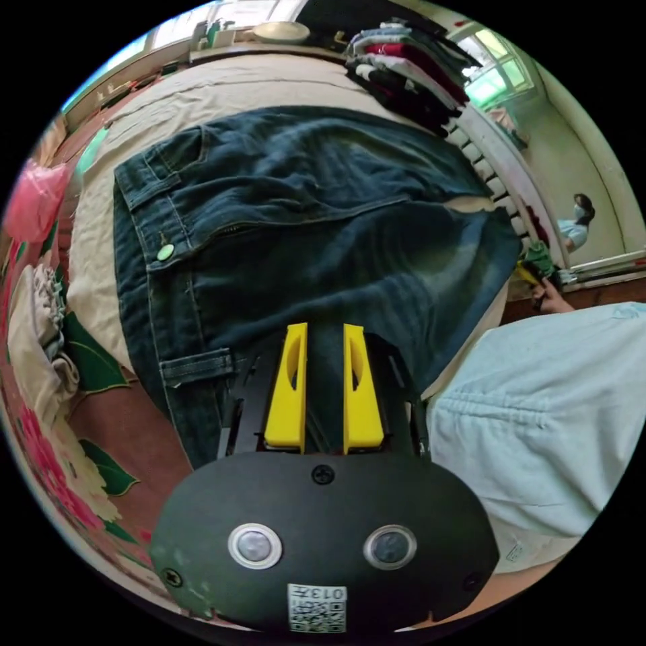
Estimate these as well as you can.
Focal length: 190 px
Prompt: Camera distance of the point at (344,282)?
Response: Approximately 20.2 cm

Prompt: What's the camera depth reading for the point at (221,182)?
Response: Approximately 15.0 cm

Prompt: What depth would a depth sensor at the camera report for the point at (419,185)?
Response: Approximately 23.3 cm

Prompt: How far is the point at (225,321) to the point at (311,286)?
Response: Approximately 9.0 cm

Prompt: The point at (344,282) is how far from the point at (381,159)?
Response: Approximately 24.7 cm

